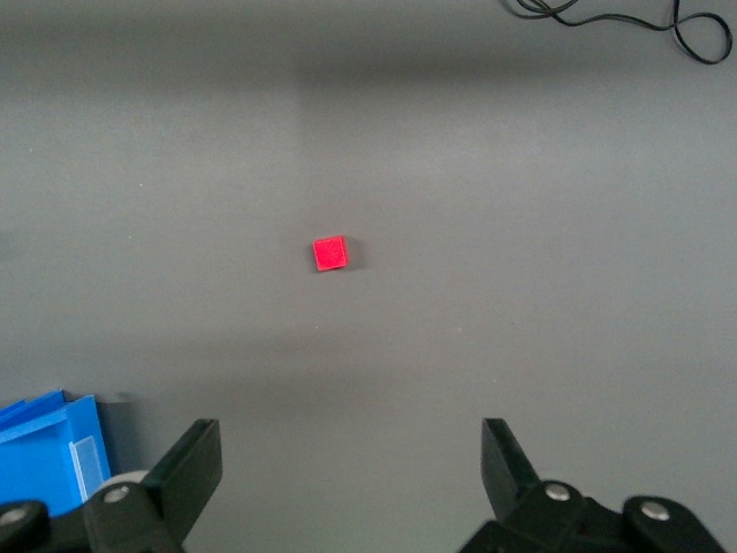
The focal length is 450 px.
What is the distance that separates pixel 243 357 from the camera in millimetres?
623

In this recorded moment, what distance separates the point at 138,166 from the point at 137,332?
22.6 centimetres

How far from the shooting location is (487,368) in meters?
0.62

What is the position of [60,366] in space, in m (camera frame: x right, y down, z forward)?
(-0.440, 0.125, 0.624)

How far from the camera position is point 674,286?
601mm

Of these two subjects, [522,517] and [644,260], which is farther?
[644,260]

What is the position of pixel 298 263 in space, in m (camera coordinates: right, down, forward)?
(-0.098, -0.020, 0.602)

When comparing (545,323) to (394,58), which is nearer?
(394,58)

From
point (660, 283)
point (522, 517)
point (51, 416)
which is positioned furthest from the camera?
point (660, 283)

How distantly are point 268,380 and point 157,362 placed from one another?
160 millimetres

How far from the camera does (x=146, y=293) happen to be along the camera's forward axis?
1.999 feet

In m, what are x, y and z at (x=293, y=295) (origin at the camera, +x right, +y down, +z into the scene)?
(-0.107, 0.023, 0.609)

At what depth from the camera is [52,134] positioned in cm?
57.9

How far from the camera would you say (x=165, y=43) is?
0.56 meters

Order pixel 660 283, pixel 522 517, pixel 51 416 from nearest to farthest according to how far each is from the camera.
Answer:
pixel 522 517, pixel 51 416, pixel 660 283

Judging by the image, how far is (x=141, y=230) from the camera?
1.957 feet

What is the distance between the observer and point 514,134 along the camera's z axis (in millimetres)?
575

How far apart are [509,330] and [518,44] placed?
371mm

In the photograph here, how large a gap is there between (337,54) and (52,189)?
0.42 meters

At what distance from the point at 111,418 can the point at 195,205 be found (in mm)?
331

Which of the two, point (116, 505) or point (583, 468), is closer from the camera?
point (116, 505)

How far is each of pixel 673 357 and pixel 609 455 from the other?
165 millimetres

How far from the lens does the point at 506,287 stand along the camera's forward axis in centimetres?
60.4
